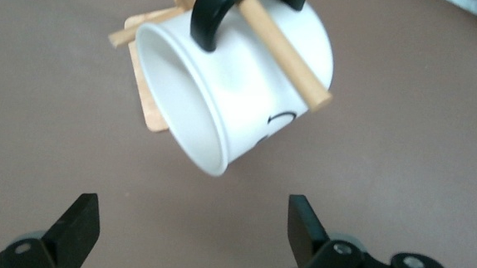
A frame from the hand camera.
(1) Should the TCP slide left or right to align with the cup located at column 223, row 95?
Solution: Right.
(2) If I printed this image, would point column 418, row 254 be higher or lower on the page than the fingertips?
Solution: Lower.
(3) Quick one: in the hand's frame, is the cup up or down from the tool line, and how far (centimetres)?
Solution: Up by 6.1 centimetres.
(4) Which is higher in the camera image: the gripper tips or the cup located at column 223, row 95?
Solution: The cup located at column 223, row 95.
